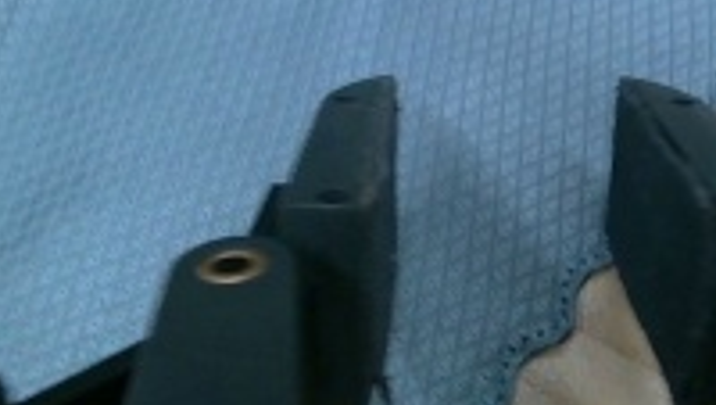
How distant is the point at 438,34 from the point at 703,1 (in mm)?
45

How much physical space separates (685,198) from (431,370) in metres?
0.048

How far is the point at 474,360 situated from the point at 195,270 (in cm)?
4.9

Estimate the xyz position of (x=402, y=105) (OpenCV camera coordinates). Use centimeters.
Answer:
(0.7, -1.5, 12.3)

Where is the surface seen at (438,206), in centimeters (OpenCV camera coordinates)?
(1.2, 0.0, 11.6)

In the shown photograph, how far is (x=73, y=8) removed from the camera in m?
0.138

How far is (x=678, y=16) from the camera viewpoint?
0.397 ft

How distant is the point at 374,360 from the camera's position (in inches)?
3.05

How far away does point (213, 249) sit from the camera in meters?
0.074

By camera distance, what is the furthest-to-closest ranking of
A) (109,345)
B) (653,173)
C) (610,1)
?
(610,1) → (109,345) → (653,173)

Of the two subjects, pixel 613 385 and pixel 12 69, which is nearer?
pixel 613 385

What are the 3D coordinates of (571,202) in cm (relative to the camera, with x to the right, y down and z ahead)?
(3.1, 0.0, 11.3)

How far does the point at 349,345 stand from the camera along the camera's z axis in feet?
0.249

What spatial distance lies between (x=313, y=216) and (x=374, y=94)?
2.6 cm

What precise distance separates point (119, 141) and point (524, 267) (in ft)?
0.219

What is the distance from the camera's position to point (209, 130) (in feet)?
0.417

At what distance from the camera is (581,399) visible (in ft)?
0.338

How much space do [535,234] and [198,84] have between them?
0.060 meters

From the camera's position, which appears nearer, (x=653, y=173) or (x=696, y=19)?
(x=653, y=173)

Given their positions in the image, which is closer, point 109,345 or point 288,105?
point 109,345

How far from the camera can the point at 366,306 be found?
7.5cm

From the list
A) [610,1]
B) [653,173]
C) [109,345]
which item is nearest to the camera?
[653,173]

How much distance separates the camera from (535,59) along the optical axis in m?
0.123
